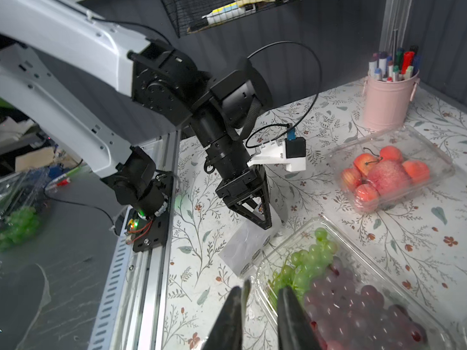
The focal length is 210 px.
Depth estimate for the pink pen cup, please. Report lengths in millimeters.

Roughly 455 mm.

Grasp planning: width of the red-fruit box near column 398, row 162, in millimeters?

Roughly 209 mm.

Range to the red-fruit box near column 398, row 162, in millimeters?

Roughly 400 mm.

